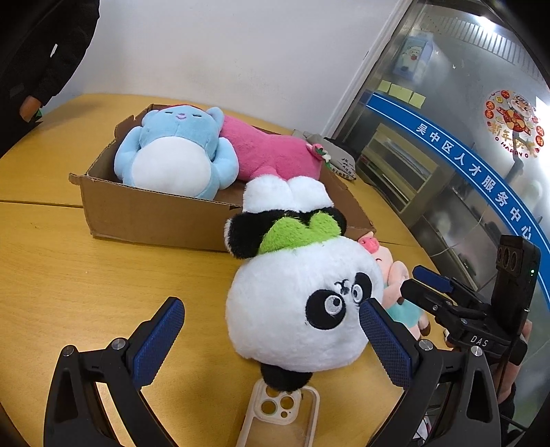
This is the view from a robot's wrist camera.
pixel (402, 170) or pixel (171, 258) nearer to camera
pixel (171, 258)
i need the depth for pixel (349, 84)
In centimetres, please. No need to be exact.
92 centimeters
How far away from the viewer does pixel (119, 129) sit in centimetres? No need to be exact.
23 centimeters
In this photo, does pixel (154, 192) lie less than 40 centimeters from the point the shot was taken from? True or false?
true
